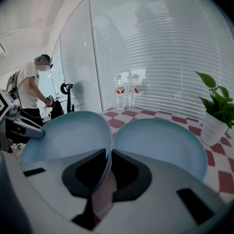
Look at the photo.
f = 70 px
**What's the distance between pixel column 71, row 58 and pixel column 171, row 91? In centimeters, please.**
128.3cm

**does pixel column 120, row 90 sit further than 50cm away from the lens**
no

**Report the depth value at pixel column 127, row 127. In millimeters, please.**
221mm

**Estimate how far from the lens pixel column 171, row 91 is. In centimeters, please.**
34.5cm

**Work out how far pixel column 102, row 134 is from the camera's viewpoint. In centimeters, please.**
14.7cm

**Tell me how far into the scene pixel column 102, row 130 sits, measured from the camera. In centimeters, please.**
15.0cm

